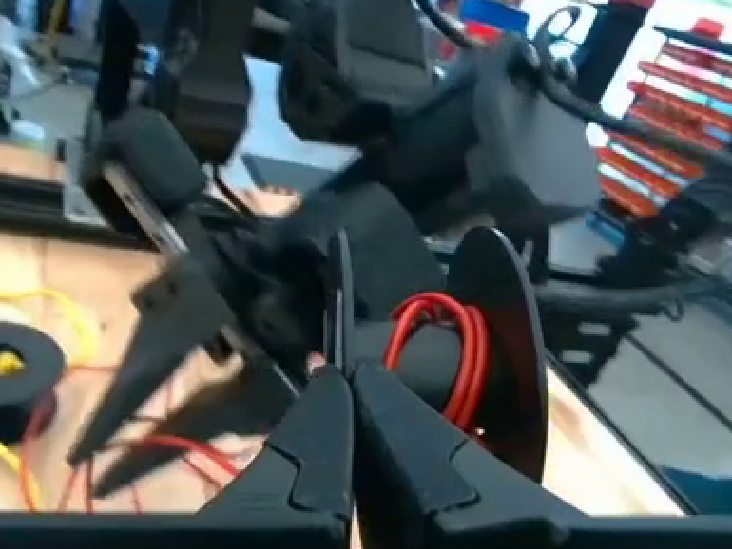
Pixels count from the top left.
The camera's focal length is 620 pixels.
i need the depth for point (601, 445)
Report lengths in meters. about 0.528 m
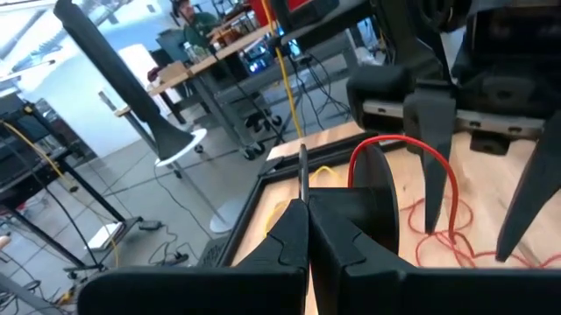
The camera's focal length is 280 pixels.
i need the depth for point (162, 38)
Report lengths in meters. about 3.402 m
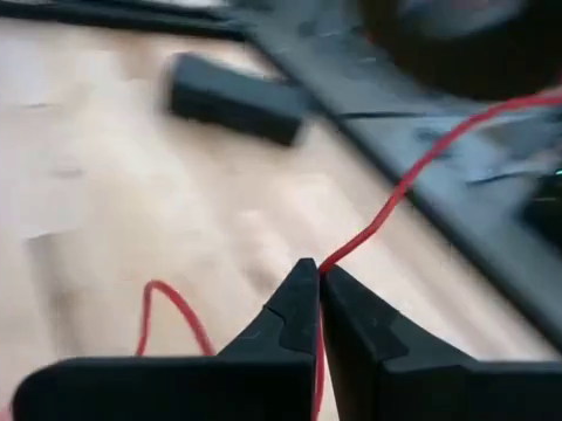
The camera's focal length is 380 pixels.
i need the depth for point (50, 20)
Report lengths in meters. about 0.452 m
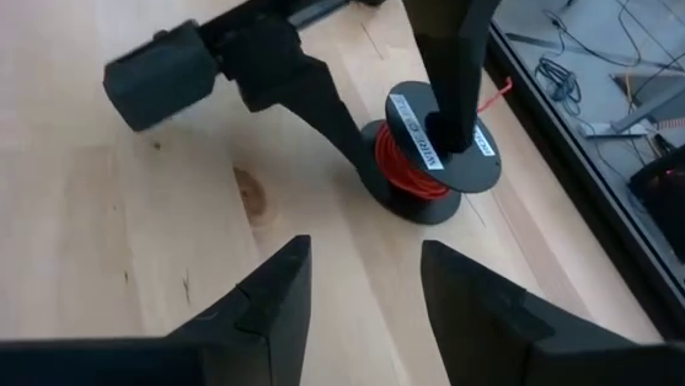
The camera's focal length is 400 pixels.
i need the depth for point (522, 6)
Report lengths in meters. about 2.620 m
